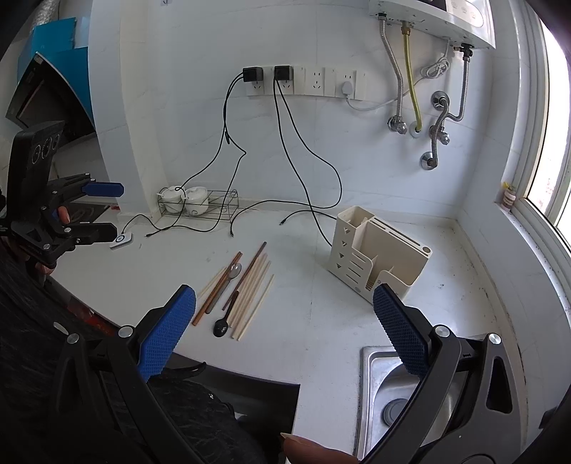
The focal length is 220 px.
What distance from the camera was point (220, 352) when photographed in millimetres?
374

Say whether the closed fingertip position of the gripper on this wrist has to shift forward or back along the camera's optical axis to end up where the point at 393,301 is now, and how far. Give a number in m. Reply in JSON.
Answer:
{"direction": "back", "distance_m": 0.038}

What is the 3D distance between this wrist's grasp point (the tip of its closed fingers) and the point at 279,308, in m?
0.368

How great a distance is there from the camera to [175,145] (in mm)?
703

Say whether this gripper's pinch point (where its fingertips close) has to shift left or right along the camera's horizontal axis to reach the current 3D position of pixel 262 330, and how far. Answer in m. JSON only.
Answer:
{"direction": "left", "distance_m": 0.046}

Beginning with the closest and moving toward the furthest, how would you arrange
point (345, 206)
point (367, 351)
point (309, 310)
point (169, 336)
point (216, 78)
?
point (169, 336), point (367, 351), point (309, 310), point (216, 78), point (345, 206)

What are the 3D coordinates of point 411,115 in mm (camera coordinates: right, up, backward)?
(376, 325, -508)

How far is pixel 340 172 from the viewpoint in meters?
0.672

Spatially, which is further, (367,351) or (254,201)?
(254,201)

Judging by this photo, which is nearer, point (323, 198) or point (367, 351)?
point (367, 351)

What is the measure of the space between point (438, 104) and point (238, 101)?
611mm

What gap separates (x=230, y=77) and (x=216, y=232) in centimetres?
49.5

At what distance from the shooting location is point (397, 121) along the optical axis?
509 mm

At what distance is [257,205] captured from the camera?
789 mm

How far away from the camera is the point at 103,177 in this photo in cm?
83.4

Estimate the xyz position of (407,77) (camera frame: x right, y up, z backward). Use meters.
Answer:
(0.331, 0.395, -0.416)

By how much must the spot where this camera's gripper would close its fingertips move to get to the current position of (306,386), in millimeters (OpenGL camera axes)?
(40, -256, -190)

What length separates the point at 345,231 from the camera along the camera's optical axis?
45.2cm

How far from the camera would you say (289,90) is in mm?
538

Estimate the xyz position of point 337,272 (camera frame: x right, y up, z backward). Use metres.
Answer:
(0.131, -0.117, -0.522)

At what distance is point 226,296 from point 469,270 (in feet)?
2.418

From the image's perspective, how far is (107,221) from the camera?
74.3cm

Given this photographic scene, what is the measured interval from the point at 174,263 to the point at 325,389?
1.663 feet

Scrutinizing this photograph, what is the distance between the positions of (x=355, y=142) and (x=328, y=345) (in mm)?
552

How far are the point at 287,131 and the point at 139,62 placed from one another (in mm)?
586

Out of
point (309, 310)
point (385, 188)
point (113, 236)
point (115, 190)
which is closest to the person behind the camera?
point (113, 236)

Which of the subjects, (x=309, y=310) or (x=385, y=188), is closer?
(x=309, y=310)
